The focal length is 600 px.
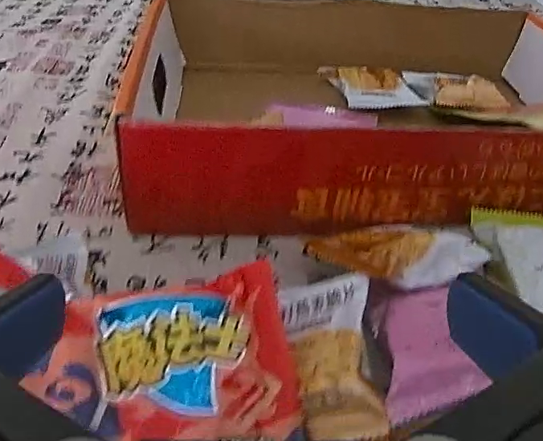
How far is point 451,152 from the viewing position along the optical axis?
0.291 metres

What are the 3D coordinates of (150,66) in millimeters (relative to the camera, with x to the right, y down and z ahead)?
(-75, -94, 358)

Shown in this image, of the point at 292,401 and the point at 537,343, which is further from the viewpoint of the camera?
the point at 292,401

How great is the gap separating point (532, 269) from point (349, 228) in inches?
3.88

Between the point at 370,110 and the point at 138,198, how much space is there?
209mm

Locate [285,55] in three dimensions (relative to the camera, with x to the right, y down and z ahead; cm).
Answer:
(1.2, -13.7, 48.7)

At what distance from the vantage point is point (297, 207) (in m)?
0.306

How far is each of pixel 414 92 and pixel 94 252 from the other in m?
0.277

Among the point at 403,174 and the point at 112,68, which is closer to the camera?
the point at 403,174

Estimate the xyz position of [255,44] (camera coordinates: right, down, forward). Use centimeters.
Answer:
(-1.3, -14.4, 47.9)

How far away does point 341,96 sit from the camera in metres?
0.463

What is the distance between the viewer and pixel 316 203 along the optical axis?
30.6cm

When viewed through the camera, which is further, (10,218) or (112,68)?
(112,68)

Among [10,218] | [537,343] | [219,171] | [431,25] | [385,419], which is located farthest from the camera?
[431,25]

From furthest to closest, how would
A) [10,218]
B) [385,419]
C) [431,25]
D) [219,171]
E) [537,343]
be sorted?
[431,25], [10,218], [219,171], [385,419], [537,343]

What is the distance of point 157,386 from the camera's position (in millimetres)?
199

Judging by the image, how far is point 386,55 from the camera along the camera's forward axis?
49.2 cm

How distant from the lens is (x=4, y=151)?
14.55 inches

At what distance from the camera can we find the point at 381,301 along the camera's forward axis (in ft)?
0.868

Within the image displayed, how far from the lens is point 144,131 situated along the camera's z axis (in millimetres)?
272

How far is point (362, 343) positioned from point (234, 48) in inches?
12.78

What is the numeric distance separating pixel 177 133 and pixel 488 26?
337 millimetres

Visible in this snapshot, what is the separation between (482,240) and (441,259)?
50 millimetres
